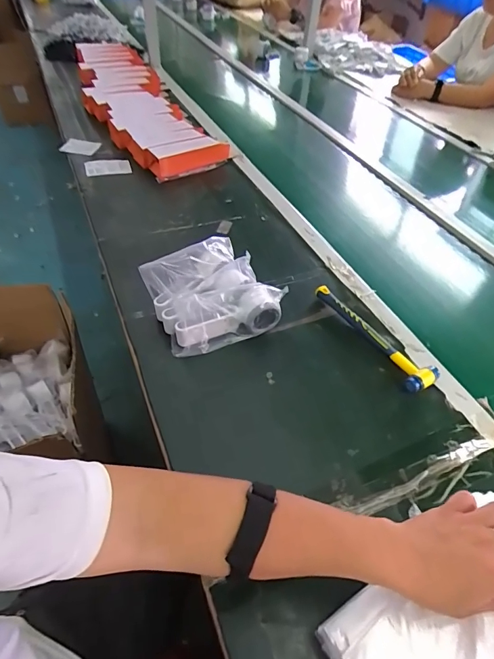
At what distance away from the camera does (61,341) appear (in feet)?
3.426

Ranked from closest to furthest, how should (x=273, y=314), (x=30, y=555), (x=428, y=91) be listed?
(x=30, y=555) < (x=273, y=314) < (x=428, y=91)

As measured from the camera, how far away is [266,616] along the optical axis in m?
0.412

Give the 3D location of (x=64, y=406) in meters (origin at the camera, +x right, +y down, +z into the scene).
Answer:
(-0.405, 0.171, 0.907)

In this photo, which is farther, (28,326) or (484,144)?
(484,144)

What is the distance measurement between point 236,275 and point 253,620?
1.576 ft

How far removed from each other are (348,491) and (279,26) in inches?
96.94

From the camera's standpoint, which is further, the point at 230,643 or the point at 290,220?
the point at 290,220

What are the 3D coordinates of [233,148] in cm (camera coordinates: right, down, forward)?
(-3.7, -47.9, 107.8)

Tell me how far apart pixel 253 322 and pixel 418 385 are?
0.265 m

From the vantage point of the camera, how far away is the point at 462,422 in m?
0.575

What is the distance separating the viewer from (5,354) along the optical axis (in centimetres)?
102.1

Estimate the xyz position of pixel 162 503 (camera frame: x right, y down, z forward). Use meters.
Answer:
(-0.067, 0.137, 0.322)

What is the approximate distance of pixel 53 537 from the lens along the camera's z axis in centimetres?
28.1

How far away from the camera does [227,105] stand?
148.5cm

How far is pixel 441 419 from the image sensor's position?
0.577 metres

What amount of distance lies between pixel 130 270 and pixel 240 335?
282 mm

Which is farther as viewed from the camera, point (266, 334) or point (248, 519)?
point (266, 334)

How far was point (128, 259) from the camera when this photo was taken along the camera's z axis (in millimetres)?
811

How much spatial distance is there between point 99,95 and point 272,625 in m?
1.397

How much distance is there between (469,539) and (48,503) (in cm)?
34.6

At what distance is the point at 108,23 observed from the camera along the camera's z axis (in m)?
1.927

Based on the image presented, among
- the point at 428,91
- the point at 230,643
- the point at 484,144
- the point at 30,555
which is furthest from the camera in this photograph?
the point at 428,91
